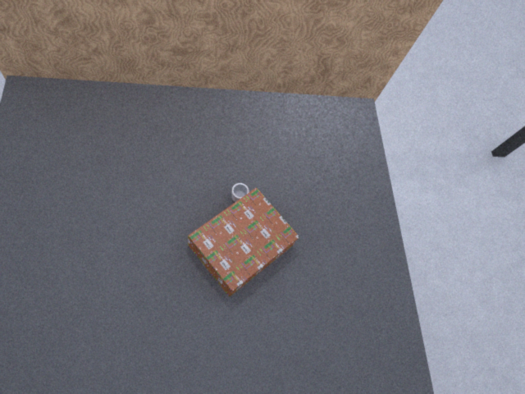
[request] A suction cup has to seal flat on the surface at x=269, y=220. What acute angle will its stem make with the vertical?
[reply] 0°
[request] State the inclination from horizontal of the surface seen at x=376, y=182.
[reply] 0°
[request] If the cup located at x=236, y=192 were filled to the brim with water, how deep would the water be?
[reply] 31 mm
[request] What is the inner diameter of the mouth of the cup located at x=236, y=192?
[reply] 38 mm
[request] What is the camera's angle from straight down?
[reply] 26°
